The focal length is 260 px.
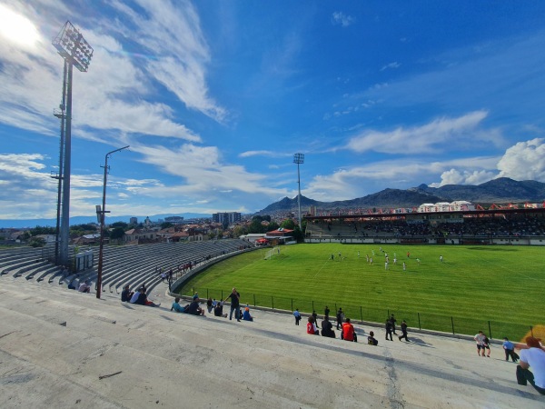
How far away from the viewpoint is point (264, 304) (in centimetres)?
2181

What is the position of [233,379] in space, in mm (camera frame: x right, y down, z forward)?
(-521, 2361, 3471)

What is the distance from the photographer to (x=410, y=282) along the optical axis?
1048 inches

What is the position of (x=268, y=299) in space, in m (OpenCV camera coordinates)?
(-0.36, 8.47, 22.94)

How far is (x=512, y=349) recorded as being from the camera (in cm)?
1156

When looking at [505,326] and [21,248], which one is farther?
[21,248]

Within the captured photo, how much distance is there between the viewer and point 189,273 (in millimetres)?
33219

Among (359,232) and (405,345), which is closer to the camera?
(405,345)

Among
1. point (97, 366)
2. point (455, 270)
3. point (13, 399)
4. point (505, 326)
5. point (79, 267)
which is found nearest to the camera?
point (13, 399)

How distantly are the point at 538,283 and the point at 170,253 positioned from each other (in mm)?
46812

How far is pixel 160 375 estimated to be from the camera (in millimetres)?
3506

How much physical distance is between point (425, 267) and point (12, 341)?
124ft

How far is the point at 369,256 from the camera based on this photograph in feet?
139

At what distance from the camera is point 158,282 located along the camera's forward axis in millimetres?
29406

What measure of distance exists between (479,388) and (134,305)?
1044 centimetres

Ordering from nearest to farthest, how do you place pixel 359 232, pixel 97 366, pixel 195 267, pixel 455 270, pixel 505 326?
1. pixel 97 366
2. pixel 505 326
3. pixel 455 270
4. pixel 195 267
5. pixel 359 232

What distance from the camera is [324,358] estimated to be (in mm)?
4258

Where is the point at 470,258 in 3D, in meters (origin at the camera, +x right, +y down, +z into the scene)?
(29.68, 8.08, 38.44)

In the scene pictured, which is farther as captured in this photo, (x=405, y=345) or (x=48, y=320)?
(x=405, y=345)

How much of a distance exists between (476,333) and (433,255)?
30208 millimetres

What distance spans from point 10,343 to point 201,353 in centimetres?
338

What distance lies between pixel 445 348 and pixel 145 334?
15128mm

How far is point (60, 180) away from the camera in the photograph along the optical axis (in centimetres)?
2492
